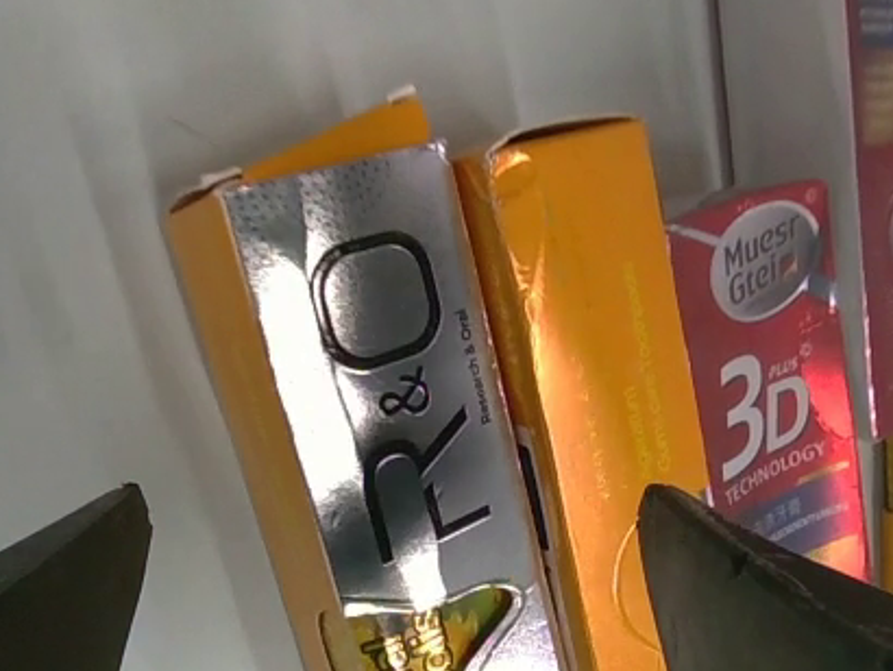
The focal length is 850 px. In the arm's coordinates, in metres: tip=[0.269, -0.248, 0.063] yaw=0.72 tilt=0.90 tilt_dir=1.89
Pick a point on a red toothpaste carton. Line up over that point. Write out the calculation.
Red toothpaste carton: pixel (752, 253)
Where the gripper would land: (358, 496)
Error right in the picture ≈ 0.104 m
Error up in the picture ≈ 0.050 m
Picture right, in the arm's axes = (cos(yaw), sin(yaw)) = (cos(0.72), sin(0.72)) = (0.752, 0.659)
Picture up, in the arm's axes = (-sin(yaw), cos(yaw)) = (-0.659, 0.752)
Move = error right × picture right + error up × picture up = 0.104 × (0.752, 0.659) + 0.050 × (-0.659, 0.752) = (0.045, 0.106) m
New position = tip + move = (0.269, -0.248) + (0.045, 0.106) = (0.314, -0.142) m
Length of the move = √(0.045² + 0.106²) = 0.115 m
Lined up before the move (within 0.02 m)? 0.115 ≥ 0.02, so no
